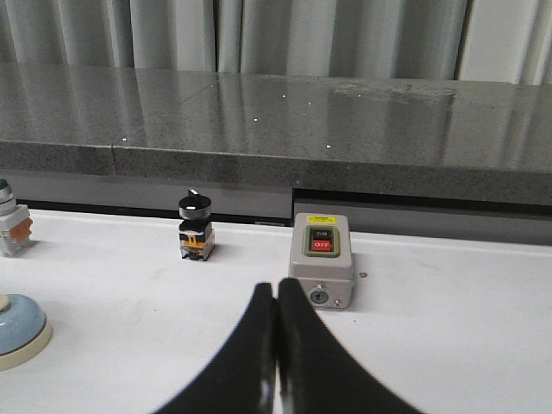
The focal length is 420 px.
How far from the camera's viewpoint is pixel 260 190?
537mm

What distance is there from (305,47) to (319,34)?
49mm

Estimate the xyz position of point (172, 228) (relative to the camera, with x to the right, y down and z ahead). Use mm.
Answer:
(-127, 39, 537)

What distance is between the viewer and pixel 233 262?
47.0cm

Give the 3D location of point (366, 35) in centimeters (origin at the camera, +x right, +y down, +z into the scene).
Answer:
(24.0, -41.3, 109.4)

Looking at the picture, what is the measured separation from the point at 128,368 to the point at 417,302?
26.6cm

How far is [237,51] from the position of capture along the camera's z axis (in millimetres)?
1085

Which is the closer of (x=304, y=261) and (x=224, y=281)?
(x=304, y=261)

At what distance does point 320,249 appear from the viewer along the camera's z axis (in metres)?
0.40

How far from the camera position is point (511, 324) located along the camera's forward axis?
0.39m

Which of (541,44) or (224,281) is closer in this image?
(224,281)

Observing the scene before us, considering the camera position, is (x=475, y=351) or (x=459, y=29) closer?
(x=475, y=351)

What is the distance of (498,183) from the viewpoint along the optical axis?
475 millimetres

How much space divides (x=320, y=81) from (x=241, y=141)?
19.77 inches

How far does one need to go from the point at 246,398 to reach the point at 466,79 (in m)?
1.14

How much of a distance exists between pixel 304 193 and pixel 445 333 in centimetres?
23.2

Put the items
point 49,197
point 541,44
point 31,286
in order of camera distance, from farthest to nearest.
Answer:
1. point 541,44
2. point 49,197
3. point 31,286

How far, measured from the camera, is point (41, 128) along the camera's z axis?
0.58 metres

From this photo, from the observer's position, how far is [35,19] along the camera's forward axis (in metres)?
1.15

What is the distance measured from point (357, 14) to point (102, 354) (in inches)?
39.42

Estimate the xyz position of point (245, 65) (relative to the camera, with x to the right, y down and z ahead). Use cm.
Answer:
(-7.2, -33.6, 109.3)

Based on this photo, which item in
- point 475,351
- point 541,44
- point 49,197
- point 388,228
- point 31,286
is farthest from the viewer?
point 541,44

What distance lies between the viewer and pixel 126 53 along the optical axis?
1.14 metres
